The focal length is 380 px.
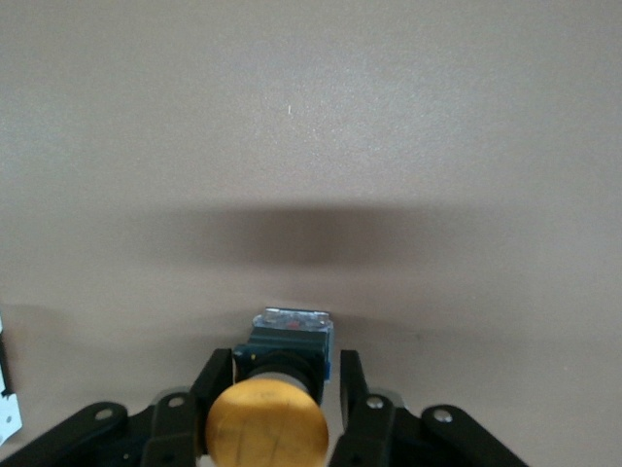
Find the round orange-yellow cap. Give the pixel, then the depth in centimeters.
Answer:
(265, 424), 11.3 centimeters

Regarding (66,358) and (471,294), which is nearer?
(471,294)

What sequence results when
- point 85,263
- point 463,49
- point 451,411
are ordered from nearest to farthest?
1. point 451,411
2. point 463,49
3. point 85,263

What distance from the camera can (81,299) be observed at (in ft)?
0.641

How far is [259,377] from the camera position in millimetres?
129

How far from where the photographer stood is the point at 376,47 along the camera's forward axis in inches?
6.54

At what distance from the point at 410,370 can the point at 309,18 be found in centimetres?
17.3

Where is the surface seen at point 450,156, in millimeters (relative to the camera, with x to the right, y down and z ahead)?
(62, -36, 171)

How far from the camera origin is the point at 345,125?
17.2 centimetres

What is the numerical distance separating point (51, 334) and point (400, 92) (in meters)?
0.217

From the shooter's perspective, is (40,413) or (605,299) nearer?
(605,299)

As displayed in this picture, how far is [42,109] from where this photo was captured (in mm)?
181

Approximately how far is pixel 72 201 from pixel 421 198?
0.172m

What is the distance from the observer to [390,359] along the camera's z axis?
18.8 cm

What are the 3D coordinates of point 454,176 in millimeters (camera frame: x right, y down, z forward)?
(65, -27, 172)

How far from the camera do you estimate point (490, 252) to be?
0.579 feet

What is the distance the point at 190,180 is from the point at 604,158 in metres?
0.191

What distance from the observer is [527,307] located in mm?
179
